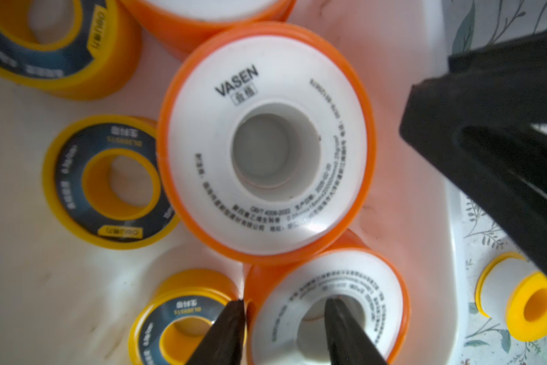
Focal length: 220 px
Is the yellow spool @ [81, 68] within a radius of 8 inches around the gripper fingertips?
Yes.
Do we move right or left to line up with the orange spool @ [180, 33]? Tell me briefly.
Left.
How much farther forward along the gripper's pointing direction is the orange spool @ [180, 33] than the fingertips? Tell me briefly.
0.8 inches forward.
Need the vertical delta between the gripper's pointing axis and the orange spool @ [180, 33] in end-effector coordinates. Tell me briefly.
Offset is 3.8 inches up.
